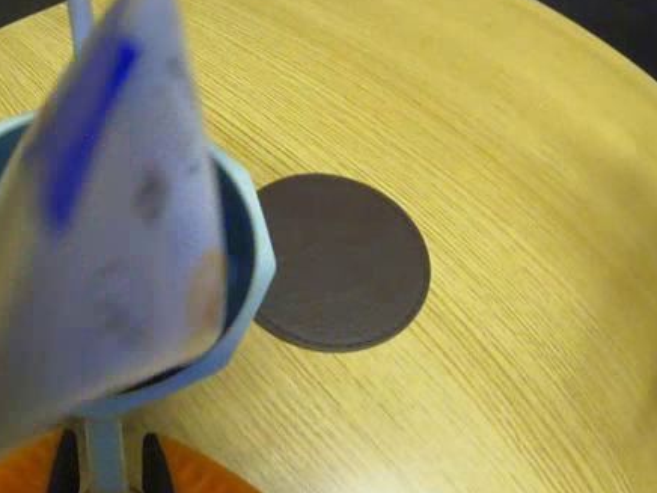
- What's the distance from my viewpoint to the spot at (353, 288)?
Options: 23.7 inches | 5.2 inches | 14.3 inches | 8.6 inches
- 8.6 inches
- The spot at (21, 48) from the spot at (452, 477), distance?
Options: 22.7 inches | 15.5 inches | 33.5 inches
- 15.5 inches
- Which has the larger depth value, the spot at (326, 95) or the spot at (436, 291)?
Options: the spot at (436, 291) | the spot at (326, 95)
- the spot at (326, 95)
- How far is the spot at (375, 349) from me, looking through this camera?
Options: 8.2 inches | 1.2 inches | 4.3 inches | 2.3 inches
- 8.2 inches
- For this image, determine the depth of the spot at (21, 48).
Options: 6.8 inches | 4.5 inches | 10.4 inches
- 10.4 inches
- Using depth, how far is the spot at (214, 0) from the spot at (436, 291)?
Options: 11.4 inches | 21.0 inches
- 11.4 inches
